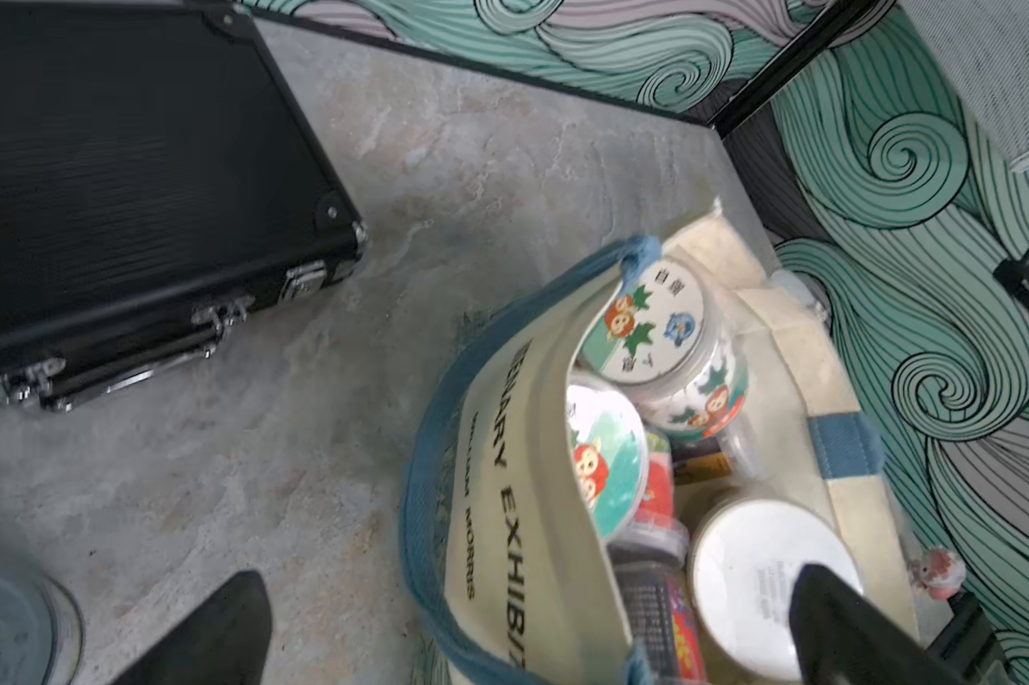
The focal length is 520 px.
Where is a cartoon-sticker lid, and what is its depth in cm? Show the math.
Location: (609, 435)
Endpoints: (596, 376), (624, 525)
Size in the image = √((624 - 596)² + (525 - 376)²) = 152 px
True size ≈ 7.2 cm
Depth = focal length · true size / size in the image = 520 · 7.2 / 152 = 24.6 cm
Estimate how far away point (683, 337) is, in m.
0.283
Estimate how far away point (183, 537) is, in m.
0.291
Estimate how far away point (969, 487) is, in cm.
69.0
